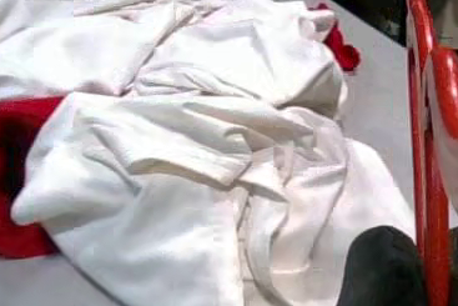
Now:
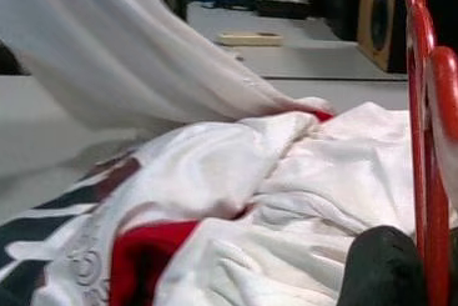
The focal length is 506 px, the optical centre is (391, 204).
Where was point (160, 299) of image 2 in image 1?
[30, 172]
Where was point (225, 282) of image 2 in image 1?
[99, 149]
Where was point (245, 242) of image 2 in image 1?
[117, 112]
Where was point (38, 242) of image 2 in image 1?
out of view
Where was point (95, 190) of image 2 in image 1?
out of view
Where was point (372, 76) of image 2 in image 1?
out of view
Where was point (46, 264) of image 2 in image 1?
out of view
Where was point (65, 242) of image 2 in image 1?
out of view
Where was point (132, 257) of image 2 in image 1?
out of view
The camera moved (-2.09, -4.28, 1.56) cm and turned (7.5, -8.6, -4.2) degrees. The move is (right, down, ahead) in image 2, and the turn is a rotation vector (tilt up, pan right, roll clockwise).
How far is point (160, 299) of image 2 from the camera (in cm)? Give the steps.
In image 1: (30, 172)
Lens distortion: small
Without the rotation = (30, 172) rotated by (-7.5, 8.6, 4.2) degrees = (136, 217)
Shift in y = 217 - 299 = -82 px
Pixels from centre = 217 - 204 = 13 px
Depth = (focal length * move down - pixels from centre * move ahead) / shift = (506 * (-4.28) - 13 * 1.56) / (-82) = (-2165.68 - 20.28) / (-82) = -2185.96 / (-82) = 26.7 cm
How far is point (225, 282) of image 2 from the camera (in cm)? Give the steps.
In image 1: (99, 149)
Lens distortion: small
Without the rotation = (99, 149) rotated by (-7.5, 8.6, 4.2) degrees = (197, 200)
Shift in y = 200 - 282 = -82 px
Pixels from centre = 200 - 204 = -4 px
Depth = (focal length * move down - pixels from centre * move ahead) / shift = (506 * (-4.28) - (-4) * 1.56) / (-82) = (-2165.68 - (-6.24)) / (-82) = -2159.44 / (-82) = 26.3 cm
